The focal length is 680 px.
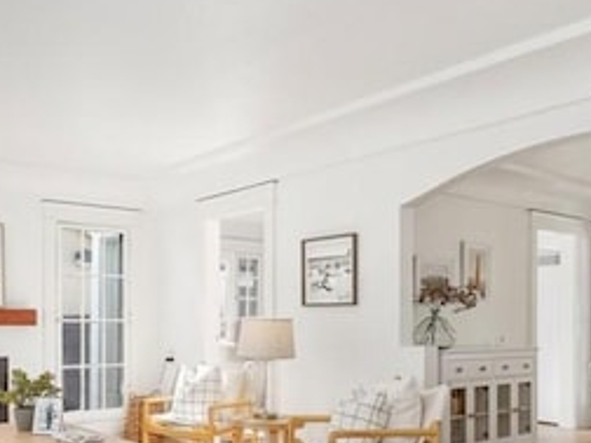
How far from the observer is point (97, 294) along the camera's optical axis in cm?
623

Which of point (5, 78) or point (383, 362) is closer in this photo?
point (5, 78)

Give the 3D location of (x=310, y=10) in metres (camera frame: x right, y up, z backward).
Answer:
(0.04, 0.90, -3.18)

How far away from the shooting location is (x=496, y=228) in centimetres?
672

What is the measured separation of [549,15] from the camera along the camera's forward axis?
3387mm

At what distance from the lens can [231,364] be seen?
5696mm

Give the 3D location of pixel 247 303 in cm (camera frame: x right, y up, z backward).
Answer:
(-58, -96, -786)

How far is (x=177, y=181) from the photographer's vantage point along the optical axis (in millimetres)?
6395

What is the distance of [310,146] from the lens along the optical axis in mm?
5234

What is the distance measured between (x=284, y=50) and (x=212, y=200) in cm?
272

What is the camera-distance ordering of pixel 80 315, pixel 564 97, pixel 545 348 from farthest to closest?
1. pixel 545 348
2. pixel 80 315
3. pixel 564 97

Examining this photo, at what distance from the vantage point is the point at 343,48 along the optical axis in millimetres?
3618

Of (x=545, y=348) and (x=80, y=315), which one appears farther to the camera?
(x=545, y=348)

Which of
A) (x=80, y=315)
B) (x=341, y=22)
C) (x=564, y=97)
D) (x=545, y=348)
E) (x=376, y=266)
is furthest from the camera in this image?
(x=545, y=348)

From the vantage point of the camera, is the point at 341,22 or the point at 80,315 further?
the point at 80,315

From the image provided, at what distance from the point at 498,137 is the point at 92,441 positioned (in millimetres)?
2905

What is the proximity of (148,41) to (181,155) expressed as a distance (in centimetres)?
235

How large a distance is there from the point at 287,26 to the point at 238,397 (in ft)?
9.93

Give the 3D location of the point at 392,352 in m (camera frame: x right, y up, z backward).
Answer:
(0.63, -0.90, -4.68)

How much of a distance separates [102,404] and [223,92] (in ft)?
11.2

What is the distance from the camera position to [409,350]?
181 inches

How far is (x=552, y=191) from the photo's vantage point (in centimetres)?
717

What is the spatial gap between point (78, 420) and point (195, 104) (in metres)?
3.21
